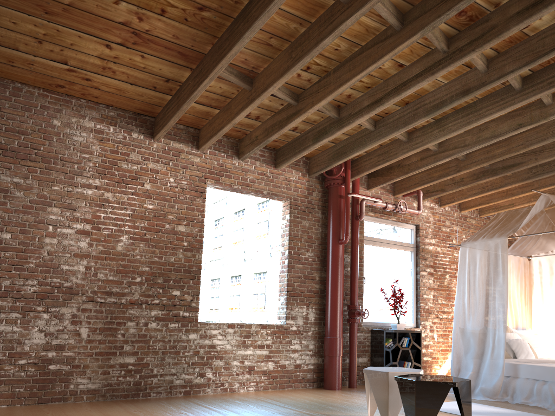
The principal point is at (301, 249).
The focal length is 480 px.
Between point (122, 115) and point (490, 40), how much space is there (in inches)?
161

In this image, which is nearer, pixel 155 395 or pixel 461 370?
pixel 155 395

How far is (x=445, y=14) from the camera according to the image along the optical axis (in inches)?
145

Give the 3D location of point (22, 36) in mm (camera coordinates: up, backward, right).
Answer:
(1944, -4365, -2554)

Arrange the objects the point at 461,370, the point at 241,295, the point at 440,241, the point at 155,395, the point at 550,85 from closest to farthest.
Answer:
1. the point at 550,85
2. the point at 155,395
3. the point at 461,370
4. the point at 440,241
5. the point at 241,295

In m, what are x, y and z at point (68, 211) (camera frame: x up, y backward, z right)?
(0.42, -5.27, -2.57)

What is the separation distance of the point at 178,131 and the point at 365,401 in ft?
13.4

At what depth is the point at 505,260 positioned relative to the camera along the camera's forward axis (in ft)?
20.6

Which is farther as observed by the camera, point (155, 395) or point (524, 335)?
point (524, 335)

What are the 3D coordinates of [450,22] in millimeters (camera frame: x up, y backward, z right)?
(1983, -4176, 1296)

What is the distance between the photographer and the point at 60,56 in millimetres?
4670

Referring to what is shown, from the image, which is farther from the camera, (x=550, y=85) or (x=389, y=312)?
(x=389, y=312)

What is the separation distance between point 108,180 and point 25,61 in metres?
1.43

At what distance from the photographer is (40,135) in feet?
17.1

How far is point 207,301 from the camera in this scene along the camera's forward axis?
117ft

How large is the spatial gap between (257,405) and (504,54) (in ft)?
14.3

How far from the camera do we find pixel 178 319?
5825 millimetres

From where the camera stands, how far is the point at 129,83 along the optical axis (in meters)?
5.14

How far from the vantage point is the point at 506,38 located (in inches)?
173

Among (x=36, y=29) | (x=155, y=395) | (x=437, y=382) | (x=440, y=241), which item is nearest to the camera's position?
(x=437, y=382)

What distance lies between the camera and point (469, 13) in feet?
13.3

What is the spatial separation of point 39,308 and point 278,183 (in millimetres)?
3421

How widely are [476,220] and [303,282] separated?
430 centimetres
